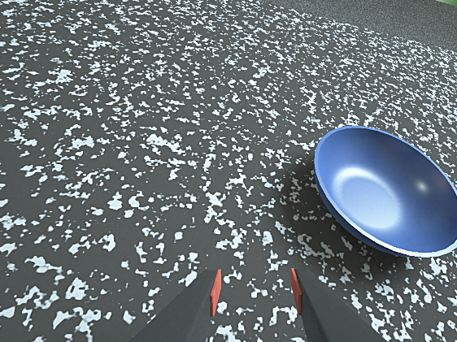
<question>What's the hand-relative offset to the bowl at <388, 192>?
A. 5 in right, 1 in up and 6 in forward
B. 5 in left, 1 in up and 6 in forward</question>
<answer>A</answer>
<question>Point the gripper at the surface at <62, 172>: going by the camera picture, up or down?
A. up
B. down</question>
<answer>A</answer>
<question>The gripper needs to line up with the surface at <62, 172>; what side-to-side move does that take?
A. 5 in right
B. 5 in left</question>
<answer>B</answer>
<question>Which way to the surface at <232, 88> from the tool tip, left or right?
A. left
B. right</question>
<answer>A</answer>
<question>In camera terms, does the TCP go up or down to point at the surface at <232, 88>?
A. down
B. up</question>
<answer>B</answer>
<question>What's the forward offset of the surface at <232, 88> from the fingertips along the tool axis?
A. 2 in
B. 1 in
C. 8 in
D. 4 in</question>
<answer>C</answer>
